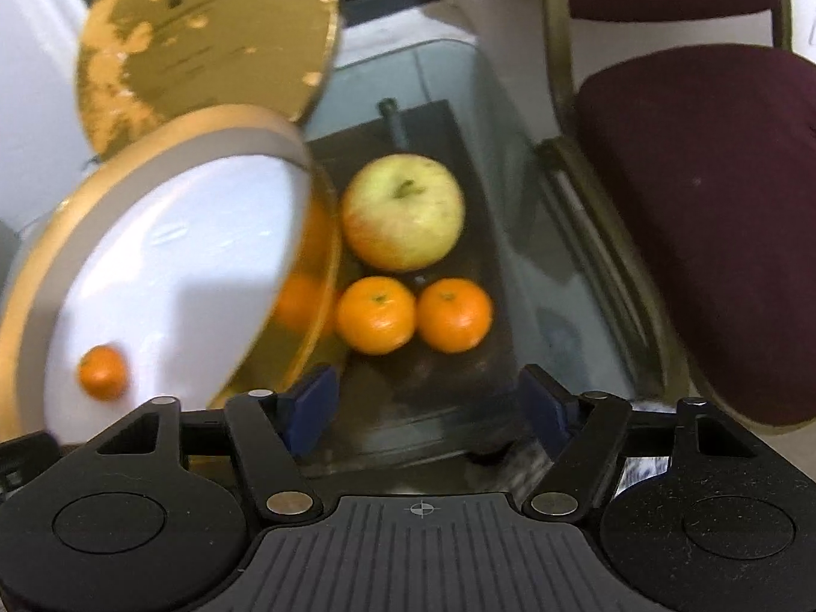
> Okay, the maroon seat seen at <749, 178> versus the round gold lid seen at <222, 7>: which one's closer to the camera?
the maroon seat
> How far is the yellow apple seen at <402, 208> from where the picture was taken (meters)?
approximately 0.264 meters
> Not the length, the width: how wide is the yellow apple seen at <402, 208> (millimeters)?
approximately 77 millimeters
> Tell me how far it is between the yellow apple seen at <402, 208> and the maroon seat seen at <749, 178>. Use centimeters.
approximately 28.2 centimeters
